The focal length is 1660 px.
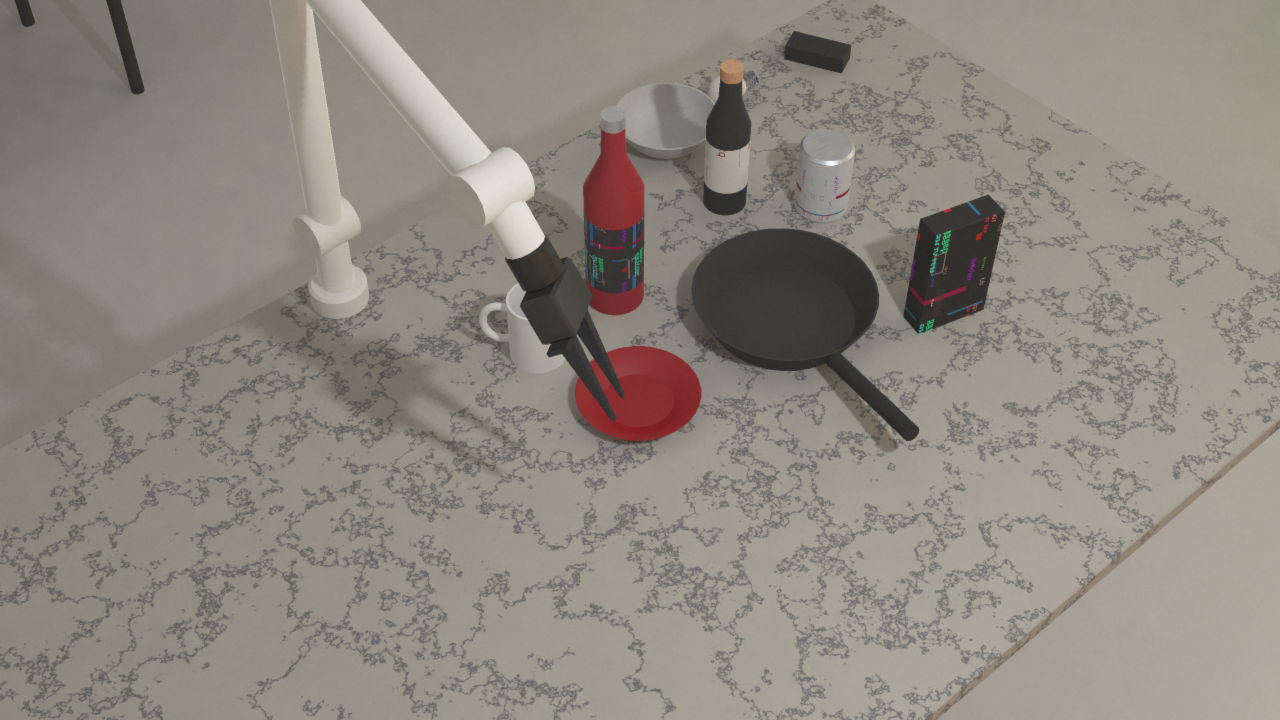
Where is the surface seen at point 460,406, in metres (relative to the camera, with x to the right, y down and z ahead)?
(-0.221, 0.057, 2.048)

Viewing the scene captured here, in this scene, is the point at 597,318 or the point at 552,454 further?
the point at 597,318

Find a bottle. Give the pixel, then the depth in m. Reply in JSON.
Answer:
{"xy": [727, 145], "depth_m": 2.196}

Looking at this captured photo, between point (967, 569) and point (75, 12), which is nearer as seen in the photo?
point (967, 569)

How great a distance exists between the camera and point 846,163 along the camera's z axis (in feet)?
7.24

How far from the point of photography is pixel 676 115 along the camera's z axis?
2.42 metres

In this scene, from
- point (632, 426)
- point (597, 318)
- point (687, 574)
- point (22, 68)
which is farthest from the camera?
point (22, 68)

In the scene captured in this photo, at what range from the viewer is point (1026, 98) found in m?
2.46

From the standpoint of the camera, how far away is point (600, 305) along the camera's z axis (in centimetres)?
214.9

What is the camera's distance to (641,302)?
2.17 m

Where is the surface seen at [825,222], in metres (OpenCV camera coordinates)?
(0.254, -0.188, 2.273)

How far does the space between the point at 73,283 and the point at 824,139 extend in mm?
1627

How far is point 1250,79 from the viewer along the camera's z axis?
141.73 inches

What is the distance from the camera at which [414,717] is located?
1.75 m

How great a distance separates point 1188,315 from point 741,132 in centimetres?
62.9

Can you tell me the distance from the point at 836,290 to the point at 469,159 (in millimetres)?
728

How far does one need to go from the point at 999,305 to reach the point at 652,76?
1590 millimetres

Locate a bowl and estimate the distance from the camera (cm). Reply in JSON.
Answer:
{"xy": [666, 119], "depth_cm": 241.8}

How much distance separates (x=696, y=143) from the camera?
2.32m
